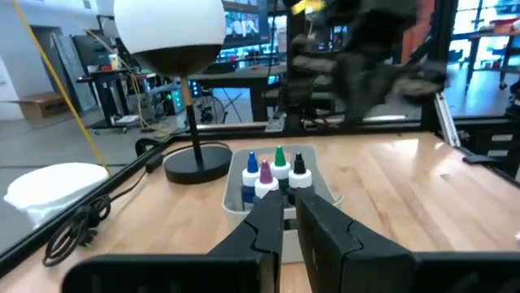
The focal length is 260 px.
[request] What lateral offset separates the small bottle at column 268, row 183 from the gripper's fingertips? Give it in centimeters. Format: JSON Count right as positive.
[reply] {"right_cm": -0.3}
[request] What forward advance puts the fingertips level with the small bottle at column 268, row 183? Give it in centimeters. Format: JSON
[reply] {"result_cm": 17.2}
